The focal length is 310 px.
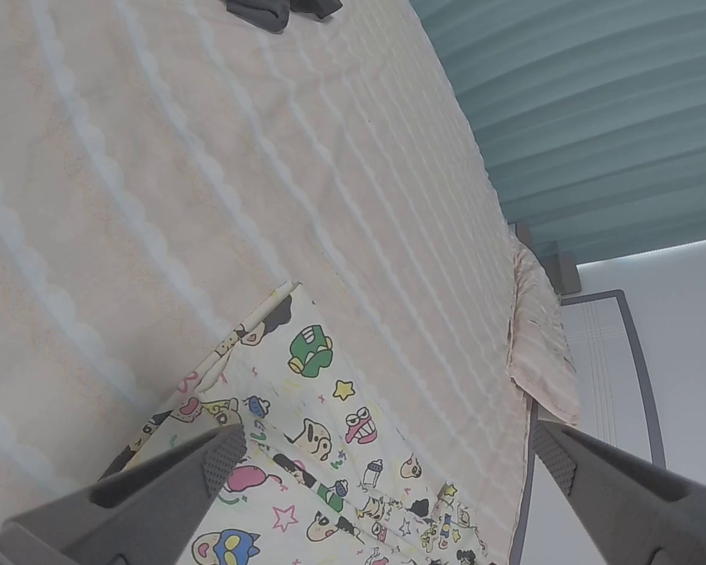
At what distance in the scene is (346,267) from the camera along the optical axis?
0.36 metres

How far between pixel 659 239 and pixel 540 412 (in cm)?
120.2

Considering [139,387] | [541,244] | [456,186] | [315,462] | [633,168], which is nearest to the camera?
[139,387]

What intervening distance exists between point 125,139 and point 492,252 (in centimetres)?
95.2

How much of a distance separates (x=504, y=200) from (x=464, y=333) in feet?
3.87

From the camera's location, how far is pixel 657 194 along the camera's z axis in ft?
3.48

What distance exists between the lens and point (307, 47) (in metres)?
0.37

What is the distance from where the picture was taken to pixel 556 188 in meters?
1.32

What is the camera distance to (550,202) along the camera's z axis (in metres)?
1.40

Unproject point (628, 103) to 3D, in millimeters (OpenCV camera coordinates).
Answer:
(1178, -786, 909)

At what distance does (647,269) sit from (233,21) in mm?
1859

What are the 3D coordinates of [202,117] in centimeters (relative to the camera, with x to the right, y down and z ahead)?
(-13.6, -14.4, 24.3)

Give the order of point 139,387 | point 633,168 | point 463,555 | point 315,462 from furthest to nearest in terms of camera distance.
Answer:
point 633,168, point 463,555, point 315,462, point 139,387

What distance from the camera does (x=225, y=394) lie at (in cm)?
21.7

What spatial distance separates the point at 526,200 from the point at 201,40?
163.5 centimetres

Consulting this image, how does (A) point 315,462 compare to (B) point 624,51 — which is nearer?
(A) point 315,462

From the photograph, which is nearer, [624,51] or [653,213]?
[624,51]

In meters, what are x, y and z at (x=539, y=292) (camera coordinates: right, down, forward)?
(0.715, 0.043, 1.067)

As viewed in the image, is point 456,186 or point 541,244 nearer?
point 456,186

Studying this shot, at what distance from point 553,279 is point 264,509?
5.468 feet

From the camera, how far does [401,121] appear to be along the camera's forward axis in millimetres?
567

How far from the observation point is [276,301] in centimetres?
27.2

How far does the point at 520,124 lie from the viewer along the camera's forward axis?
3.953ft
